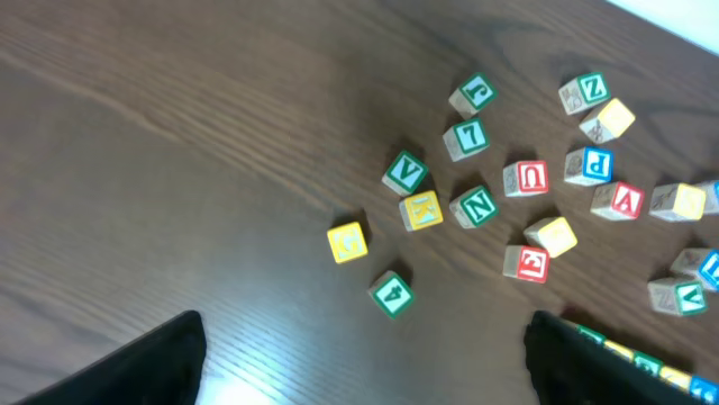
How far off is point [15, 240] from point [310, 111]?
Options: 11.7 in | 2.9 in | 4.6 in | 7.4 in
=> 11.7 in
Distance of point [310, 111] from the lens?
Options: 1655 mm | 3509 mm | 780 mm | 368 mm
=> 368 mm
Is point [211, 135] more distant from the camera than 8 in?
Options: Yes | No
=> Yes
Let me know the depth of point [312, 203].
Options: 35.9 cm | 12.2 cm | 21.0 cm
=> 35.9 cm
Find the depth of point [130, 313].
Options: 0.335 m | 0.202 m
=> 0.335 m
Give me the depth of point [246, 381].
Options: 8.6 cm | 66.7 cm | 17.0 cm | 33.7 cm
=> 33.7 cm
